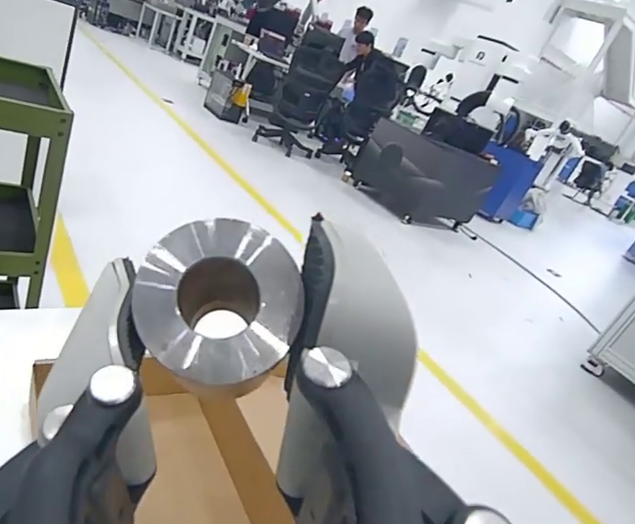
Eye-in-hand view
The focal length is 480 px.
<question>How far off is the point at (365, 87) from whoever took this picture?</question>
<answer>About 4.20 m</answer>
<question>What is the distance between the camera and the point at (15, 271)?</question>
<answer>About 0.91 m</answer>
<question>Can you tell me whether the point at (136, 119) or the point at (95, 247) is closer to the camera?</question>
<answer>The point at (95, 247)</answer>
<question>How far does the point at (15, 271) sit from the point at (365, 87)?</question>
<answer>About 3.76 m</answer>
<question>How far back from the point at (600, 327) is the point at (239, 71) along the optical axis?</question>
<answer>About 1.00 m</answer>
